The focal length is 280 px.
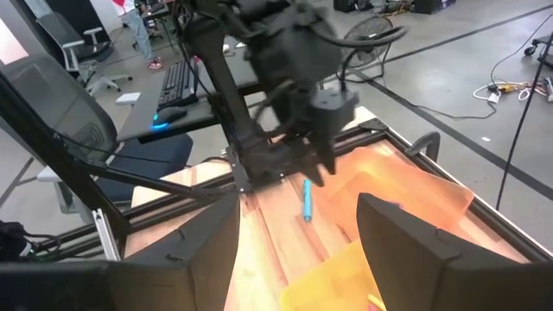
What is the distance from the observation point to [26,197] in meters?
2.571

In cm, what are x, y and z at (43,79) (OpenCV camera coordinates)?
(-107.8, -36.2, 129.5)

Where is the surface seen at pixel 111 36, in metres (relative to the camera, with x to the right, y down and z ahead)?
(-2.947, -2.178, 5.011)

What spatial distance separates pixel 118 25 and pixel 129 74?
1235 mm

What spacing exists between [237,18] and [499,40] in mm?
3787

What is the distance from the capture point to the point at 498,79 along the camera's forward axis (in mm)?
2411

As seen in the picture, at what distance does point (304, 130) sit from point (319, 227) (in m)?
0.304

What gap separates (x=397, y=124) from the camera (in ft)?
7.306

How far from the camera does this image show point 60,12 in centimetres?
415.5

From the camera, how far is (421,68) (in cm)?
287.9

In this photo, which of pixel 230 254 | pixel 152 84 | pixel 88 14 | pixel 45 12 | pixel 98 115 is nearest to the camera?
pixel 230 254

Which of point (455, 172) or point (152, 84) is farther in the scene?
point (455, 172)

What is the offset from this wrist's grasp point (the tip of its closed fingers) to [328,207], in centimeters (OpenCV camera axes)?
(11.2, 9.5, 52.1)

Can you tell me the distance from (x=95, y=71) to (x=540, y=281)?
5.616 meters

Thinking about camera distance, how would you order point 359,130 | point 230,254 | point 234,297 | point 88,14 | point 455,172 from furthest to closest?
point 88,14
point 455,172
point 359,130
point 234,297
point 230,254

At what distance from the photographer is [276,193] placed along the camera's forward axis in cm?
70.7

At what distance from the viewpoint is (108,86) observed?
438.1 cm

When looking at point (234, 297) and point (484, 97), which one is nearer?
point (234, 297)

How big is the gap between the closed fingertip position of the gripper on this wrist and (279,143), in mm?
252

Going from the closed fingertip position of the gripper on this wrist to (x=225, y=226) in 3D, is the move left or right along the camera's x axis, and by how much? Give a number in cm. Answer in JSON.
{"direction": "left", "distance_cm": 2.5}

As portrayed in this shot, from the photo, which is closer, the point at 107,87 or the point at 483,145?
the point at 483,145

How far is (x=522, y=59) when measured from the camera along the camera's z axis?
2589 millimetres

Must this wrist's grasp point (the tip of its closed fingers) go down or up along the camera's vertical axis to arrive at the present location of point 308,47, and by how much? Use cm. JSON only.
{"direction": "up", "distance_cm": 12.9}

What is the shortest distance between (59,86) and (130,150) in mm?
456

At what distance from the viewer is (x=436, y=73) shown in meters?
2.733

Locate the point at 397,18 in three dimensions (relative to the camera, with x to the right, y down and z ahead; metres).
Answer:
(1.884, -2.112, 4.229)

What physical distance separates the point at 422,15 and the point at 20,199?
5.375m
